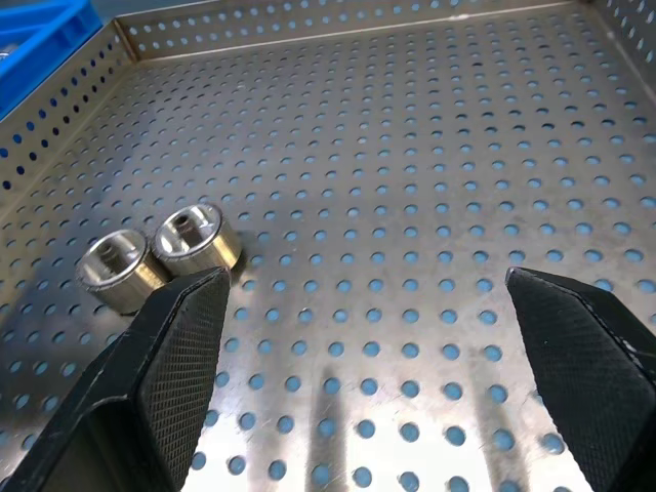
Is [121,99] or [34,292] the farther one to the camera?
[121,99]

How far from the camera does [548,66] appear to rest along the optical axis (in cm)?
25.3

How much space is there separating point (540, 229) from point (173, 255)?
0.549 feet

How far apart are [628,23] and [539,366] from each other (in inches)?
11.06

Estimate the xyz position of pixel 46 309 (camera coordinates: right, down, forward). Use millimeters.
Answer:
(-147, 32, 210)

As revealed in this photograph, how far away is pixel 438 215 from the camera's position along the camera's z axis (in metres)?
0.198

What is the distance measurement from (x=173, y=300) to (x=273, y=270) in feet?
0.399

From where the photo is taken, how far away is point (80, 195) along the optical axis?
26.7 cm

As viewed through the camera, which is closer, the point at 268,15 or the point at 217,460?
the point at 217,460

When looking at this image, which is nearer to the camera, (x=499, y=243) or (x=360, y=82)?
(x=499, y=243)

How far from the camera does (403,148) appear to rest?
0.764 ft

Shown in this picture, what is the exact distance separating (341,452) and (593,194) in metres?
0.160

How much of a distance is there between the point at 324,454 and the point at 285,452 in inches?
0.55

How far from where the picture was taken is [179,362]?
7.0 centimetres

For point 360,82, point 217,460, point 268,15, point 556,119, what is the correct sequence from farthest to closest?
point 268,15 → point 360,82 → point 556,119 → point 217,460

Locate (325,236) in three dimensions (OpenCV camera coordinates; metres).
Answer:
(0.000, -0.006, 0.206)

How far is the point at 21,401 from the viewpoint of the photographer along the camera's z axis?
180mm

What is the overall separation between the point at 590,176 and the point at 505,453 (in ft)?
0.453

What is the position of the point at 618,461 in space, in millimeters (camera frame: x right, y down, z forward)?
(46, 33, 63)

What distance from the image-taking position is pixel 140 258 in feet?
0.608

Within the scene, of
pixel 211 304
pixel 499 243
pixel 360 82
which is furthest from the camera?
pixel 360 82

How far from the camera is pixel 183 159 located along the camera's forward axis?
27.0 cm

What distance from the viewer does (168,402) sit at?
0.215 ft
